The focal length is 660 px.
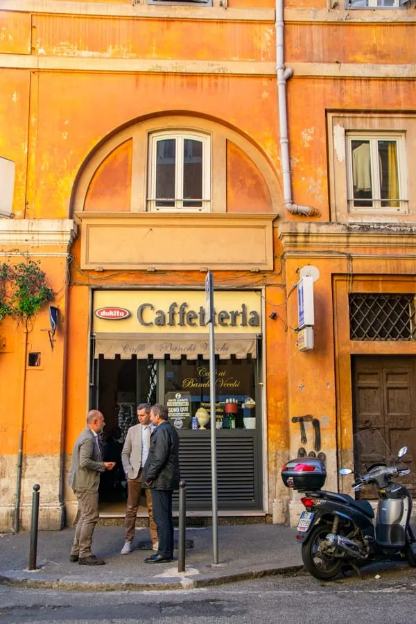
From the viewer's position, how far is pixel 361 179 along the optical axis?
11336mm

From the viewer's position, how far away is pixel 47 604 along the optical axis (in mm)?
6473

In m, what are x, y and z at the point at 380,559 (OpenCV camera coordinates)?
(1.90, 2.72, 7.31)

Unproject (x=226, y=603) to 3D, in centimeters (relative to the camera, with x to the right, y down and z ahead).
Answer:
(18, 280, 639)

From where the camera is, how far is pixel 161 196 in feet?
36.7

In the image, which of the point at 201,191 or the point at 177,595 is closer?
the point at 177,595

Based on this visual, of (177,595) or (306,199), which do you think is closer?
(177,595)

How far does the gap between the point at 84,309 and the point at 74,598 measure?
4.94 meters

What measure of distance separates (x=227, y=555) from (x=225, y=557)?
114 mm

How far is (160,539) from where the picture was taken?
793 cm

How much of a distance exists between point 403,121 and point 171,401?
6.16 metres

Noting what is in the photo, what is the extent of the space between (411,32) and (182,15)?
398 centimetres

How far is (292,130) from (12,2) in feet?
17.0

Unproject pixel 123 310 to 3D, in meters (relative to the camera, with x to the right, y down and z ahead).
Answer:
(-1.36, -0.03, 10.69)

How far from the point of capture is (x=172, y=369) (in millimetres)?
10914

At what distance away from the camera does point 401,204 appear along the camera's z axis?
11.2 m

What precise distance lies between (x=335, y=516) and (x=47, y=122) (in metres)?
7.71

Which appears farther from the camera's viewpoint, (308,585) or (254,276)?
(254,276)

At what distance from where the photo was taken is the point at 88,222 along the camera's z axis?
1082 centimetres

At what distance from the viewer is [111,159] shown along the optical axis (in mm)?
11172

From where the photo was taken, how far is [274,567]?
757 cm
